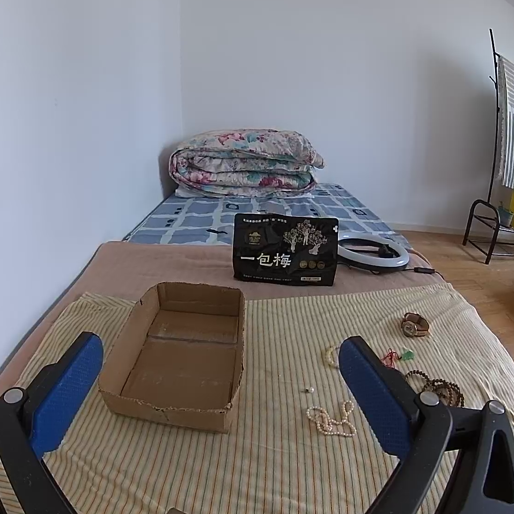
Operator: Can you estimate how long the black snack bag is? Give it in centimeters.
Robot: In the real world, the longest dimension of the black snack bag is about 23.5 cm.
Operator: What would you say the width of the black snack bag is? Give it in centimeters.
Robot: The real-world width of the black snack bag is close to 15.1 cm.
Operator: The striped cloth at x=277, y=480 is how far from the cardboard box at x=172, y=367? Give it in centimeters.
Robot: Measured point to point, the cardboard box at x=172, y=367 and the striped cloth at x=277, y=480 are 22.9 cm apart.
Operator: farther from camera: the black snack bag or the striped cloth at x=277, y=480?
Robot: Given the black snack bag and the striped cloth at x=277, y=480, the farther one from the lens is the black snack bag.
